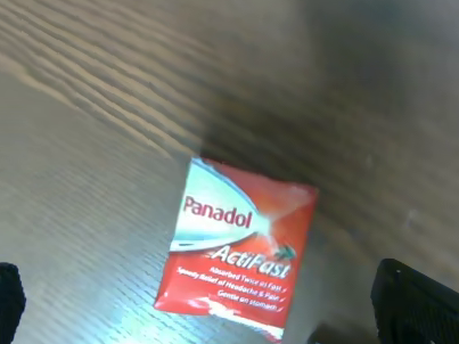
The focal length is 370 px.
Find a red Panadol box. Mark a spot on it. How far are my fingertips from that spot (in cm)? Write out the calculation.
Where the fingertips would meet: at (185, 280), depth ≈ 9.5 cm
Red Panadol box: at (237, 251), depth ≈ 19.1 cm
Forward = object depth - fingertip depth = 19.1 - 9.5 = 9.6 cm
Right of the fingertips ≈ 2.6 cm
Down from the fingertips ≈ 1.9 cm
Straight-line distance = √(forward² + right² + down²) = √(9.6² + 2.6² + 1.9²) = 10.1 cm
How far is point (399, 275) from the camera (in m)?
0.084
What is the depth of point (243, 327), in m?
0.218
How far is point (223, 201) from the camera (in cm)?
19.7
